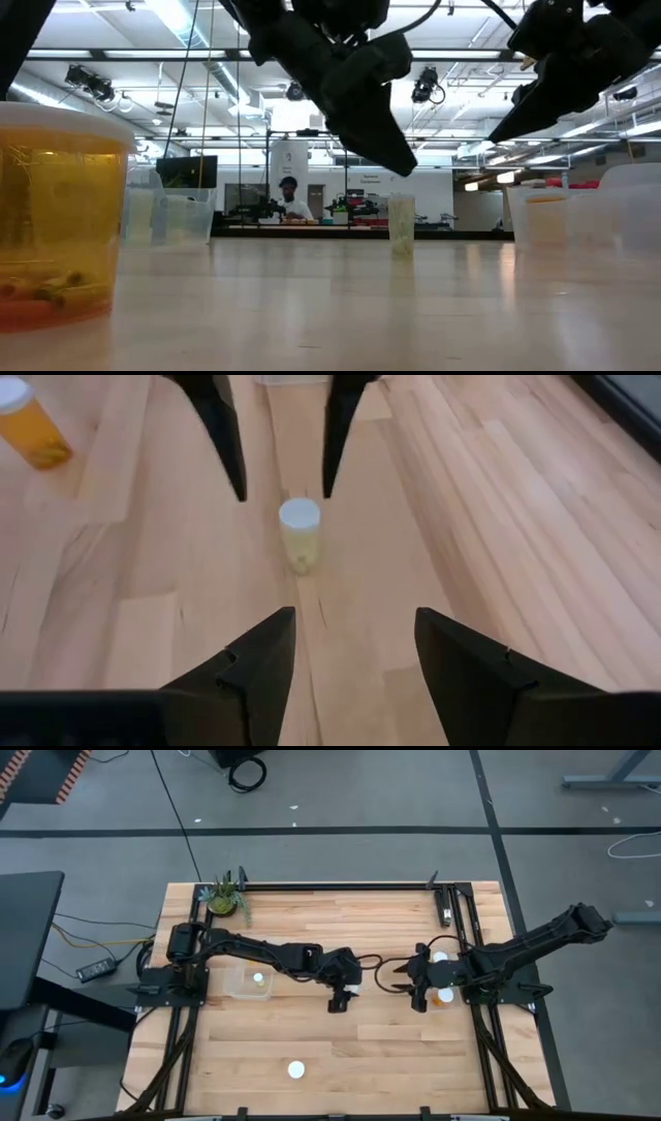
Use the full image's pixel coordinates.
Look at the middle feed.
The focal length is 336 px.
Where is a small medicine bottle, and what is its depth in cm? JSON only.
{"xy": [299, 531], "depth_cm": 22.4}
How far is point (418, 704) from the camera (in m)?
0.218
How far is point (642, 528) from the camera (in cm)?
30.3
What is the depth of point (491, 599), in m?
0.260
